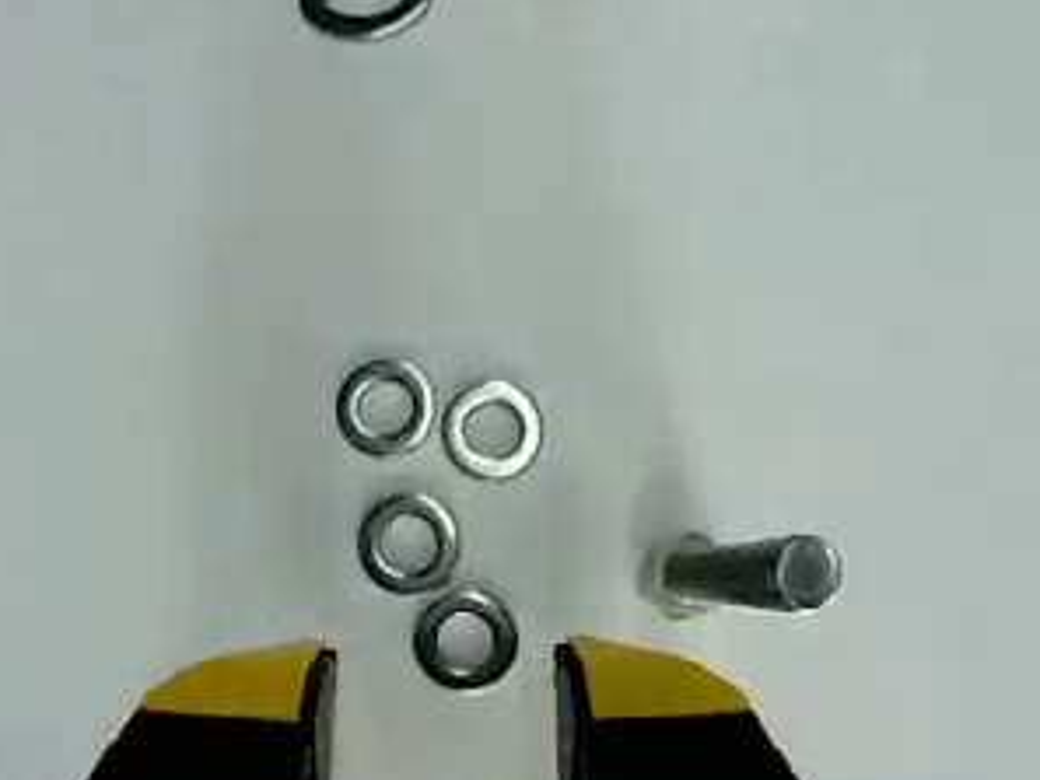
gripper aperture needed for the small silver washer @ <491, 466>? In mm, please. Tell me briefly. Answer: The small silver washer @ <491, 466> is roughly 18mm across.
